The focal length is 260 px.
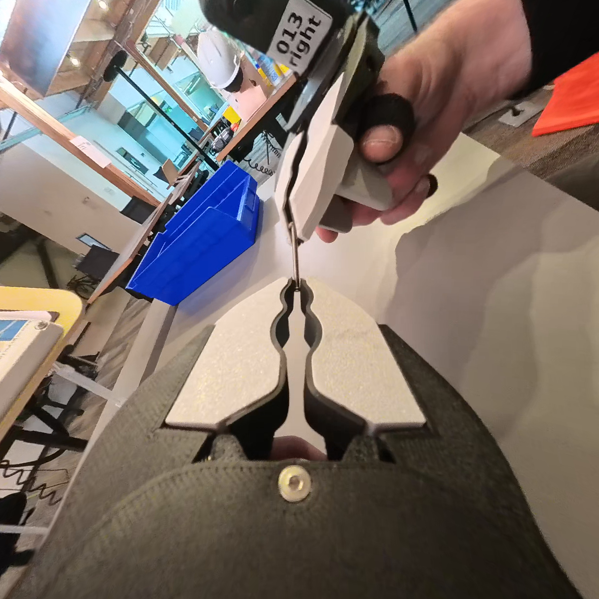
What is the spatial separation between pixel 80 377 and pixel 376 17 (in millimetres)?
5889

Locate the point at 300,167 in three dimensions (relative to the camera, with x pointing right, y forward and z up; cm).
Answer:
(0.0, 14.4, 7.3)

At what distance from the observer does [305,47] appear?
0.182 m

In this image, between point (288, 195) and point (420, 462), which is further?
point (288, 195)

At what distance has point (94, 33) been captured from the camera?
466.2 cm

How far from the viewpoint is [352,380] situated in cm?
7.3

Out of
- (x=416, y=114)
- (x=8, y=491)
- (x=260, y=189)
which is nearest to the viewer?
(x=416, y=114)

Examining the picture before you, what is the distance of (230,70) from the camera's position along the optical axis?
1.308 m

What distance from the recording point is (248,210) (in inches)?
19.64

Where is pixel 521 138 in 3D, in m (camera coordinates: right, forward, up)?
(0.987, 1.184, 0.719)

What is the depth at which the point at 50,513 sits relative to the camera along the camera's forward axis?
230.5 cm

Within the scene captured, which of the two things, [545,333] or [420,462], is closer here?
[420,462]

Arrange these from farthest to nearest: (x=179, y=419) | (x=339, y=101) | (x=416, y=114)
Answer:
(x=416, y=114) → (x=339, y=101) → (x=179, y=419)

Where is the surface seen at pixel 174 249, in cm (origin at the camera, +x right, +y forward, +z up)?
(-22.8, 47.6, 9.1)

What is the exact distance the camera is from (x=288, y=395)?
7.8 centimetres

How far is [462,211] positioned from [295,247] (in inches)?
6.77

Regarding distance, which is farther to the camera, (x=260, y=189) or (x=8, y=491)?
(x=8, y=491)

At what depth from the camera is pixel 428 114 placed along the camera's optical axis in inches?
7.12

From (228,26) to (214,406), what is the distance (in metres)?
0.223

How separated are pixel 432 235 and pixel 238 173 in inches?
19.07

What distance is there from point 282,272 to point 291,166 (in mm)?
211

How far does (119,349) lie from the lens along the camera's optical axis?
12.233 feet

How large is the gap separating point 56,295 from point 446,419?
0.456 m
